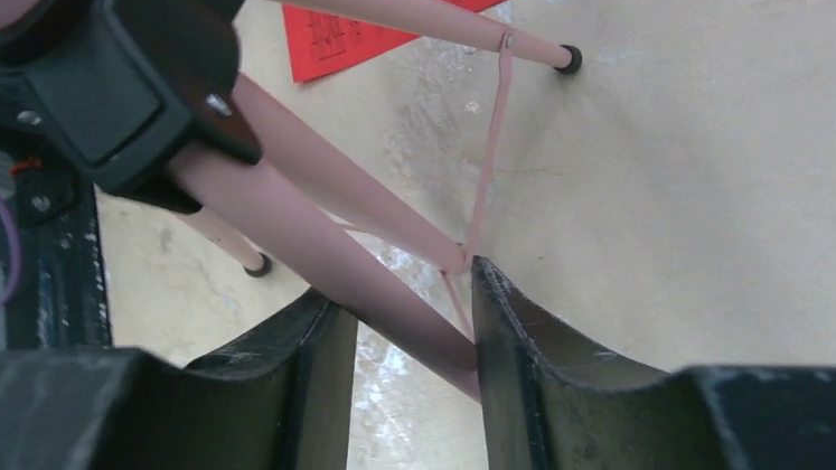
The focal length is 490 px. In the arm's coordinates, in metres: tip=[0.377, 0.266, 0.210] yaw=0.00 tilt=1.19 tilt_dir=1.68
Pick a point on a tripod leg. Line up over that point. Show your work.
Tripod leg: at (247, 193)
Where the gripper would land: (413, 293)
Gap right in the image ~ -0.009 m
Gap up in the image ~ 0.005 m
Image right, in the arm's axes = (cos(yaw), sin(yaw)) = (cos(0.00), sin(0.00)) = (1.000, 0.000)
Image up, in the arm's axes = (-sin(yaw), cos(yaw)) = (0.000, 1.000)
Move = gap right * image right + gap up * image up = -0.009 * (1.000, 0.000) + 0.005 * (0.000, 1.000) = (-0.009, 0.005) m
New position = tip + move = (0.377, 0.266) + (-0.009, 0.005) = (0.368, 0.271) m
Length of the move = sqrt((-0.009)**2 + 0.005**2) = 0.010 m
Lined up before moving (within 0.02 m)? 0.010 < 0.02, so yes
